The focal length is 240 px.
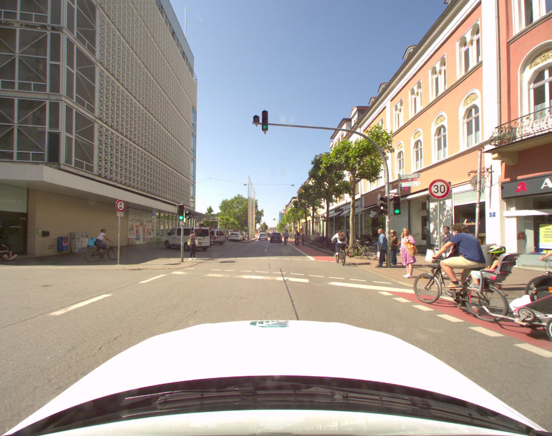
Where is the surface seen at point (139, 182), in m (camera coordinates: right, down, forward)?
(-13.27, -3.39, 23.03)

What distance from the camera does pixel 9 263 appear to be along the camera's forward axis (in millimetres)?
11440

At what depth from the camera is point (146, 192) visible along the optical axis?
2414cm

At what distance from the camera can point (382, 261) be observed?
1229cm

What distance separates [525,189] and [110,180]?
24986 millimetres

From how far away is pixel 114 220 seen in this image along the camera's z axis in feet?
67.4

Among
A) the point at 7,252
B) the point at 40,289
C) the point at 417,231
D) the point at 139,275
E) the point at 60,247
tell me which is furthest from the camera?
the point at 417,231

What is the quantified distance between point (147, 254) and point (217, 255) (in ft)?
15.8

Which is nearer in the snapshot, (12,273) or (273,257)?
(12,273)

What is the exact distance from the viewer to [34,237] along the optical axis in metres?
13.4

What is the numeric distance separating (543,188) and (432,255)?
28.1 feet

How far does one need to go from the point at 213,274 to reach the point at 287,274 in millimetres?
2726

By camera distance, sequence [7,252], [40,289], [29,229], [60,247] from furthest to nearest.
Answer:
[60,247] > [29,229] > [7,252] > [40,289]

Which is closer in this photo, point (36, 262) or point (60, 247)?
point (36, 262)

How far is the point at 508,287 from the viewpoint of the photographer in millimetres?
4154

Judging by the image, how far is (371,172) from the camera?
559 inches

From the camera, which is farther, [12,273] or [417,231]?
[417,231]

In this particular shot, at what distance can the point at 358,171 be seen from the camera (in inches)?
556

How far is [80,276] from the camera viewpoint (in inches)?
332

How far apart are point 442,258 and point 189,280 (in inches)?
267

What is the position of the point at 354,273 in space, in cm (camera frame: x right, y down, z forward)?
(299, 211, 932)

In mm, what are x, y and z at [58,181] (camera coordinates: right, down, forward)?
(-11309, -1870, 12127)

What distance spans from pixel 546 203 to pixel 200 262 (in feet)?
60.2
